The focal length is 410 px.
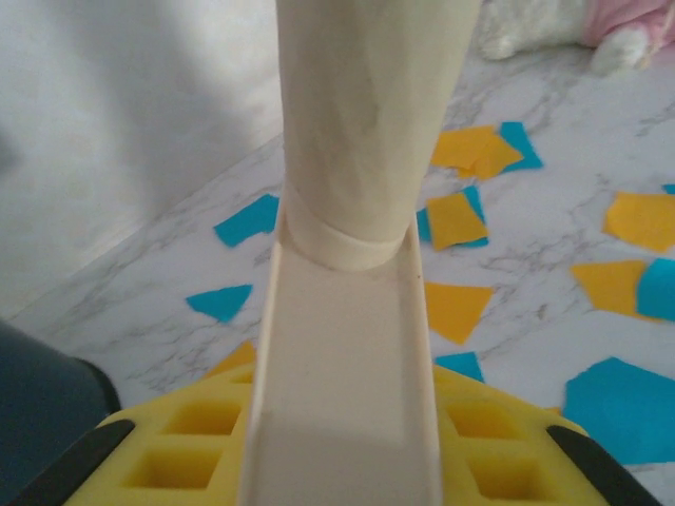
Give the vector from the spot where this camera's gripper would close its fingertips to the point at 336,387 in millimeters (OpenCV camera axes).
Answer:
(-1, -8, -28)

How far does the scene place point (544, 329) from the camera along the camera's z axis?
0.302 metres

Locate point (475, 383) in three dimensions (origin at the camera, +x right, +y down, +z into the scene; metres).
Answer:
(0.028, 0.027, 0.083)

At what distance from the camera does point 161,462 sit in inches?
2.44

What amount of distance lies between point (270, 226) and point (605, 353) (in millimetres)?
319

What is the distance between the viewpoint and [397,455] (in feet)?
0.199

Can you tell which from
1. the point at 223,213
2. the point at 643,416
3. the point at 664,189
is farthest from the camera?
the point at 223,213

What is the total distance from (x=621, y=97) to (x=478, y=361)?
0.338 meters

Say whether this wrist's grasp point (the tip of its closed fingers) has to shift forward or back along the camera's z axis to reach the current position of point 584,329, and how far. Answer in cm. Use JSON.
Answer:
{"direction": "forward", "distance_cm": 19.9}

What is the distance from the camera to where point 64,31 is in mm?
357

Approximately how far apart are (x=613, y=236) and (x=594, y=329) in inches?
3.53

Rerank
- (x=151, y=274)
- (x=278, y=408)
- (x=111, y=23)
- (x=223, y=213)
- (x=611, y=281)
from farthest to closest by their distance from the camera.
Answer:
1. (x=223, y=213)
2. (x=151, y=274)
3. (x=111, y=23)
4. (x=611, y=281)
5. (x=278, y=408)

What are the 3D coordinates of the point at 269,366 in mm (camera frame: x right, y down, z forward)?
(-11, 19, 69)

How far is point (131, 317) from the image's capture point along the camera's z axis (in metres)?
0.415

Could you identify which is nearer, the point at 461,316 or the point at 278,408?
the point at 278,408

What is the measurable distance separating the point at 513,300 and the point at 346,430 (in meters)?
0.294

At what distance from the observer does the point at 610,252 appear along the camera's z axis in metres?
0.325

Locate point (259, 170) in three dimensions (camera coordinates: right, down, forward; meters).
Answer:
(-0.095, -0.101, 0.513)

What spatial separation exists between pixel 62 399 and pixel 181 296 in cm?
13.8

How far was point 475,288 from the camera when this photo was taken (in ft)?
1.106

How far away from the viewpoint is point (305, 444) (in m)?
0.061

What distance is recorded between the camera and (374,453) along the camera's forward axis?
0.199 feet

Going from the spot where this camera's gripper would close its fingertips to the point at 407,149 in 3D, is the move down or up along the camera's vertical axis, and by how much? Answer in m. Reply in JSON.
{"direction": "up", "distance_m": 0.045}

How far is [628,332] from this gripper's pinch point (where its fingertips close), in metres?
0.279

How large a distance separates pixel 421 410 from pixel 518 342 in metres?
0.267

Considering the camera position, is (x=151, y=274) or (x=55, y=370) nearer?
(x=55, y=370)
